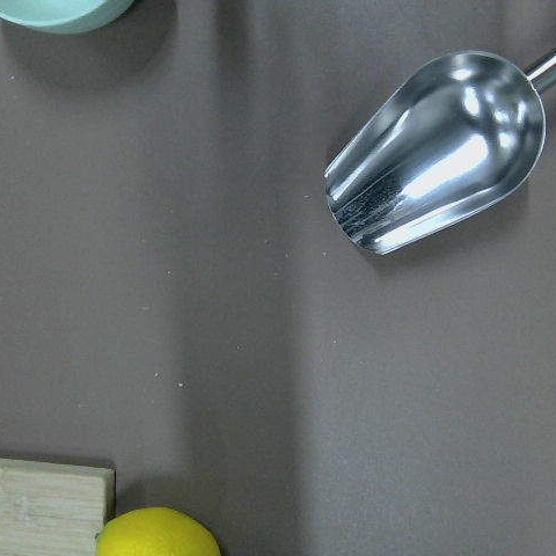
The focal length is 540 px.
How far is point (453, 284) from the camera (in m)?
0.375
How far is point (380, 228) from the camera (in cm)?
35.9
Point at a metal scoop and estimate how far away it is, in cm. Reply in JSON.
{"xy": [443, 152], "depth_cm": 34.7}
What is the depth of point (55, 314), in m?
0.402
